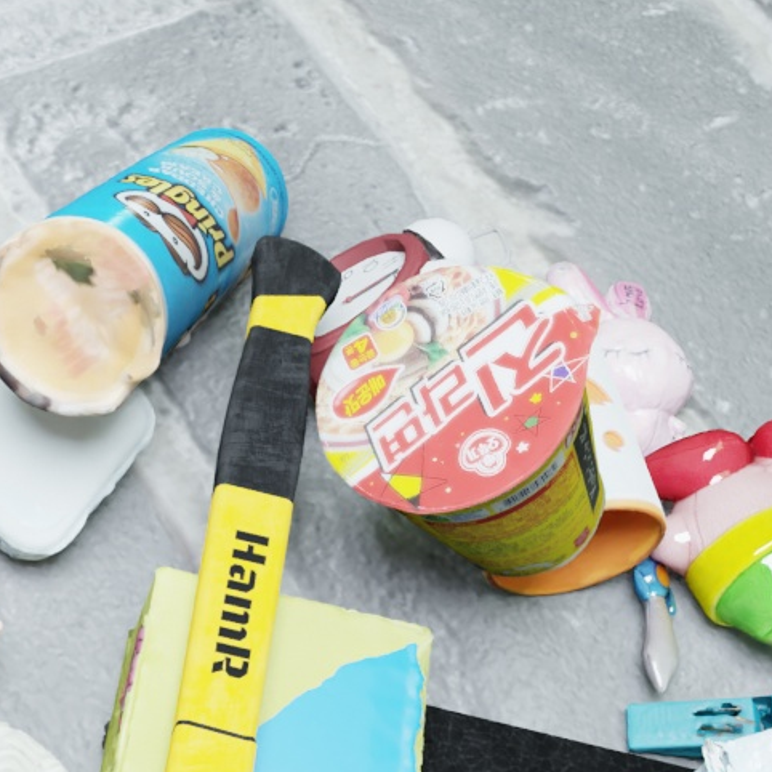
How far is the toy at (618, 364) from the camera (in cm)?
73.4
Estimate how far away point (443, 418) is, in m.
0.523
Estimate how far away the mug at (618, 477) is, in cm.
67.1
